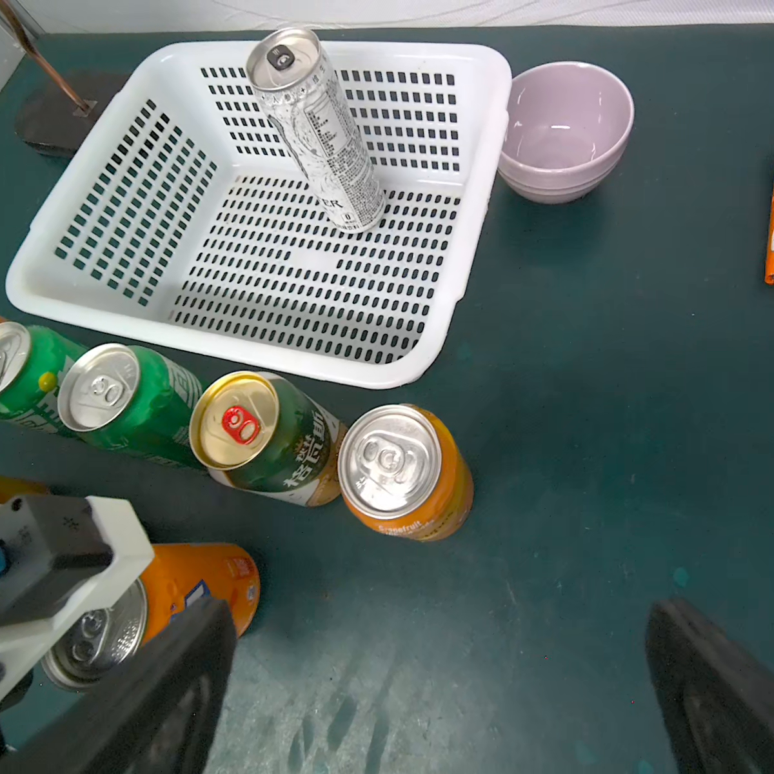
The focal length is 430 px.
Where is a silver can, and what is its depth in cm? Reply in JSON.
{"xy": [291, 73], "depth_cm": 29.2}
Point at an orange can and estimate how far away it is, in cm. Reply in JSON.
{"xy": [407, 485], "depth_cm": 21.7}
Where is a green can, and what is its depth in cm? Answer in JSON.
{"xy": [15, 364], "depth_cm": 29.0}
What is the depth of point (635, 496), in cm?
30.7
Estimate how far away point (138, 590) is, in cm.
22.1
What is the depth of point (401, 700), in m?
0.29
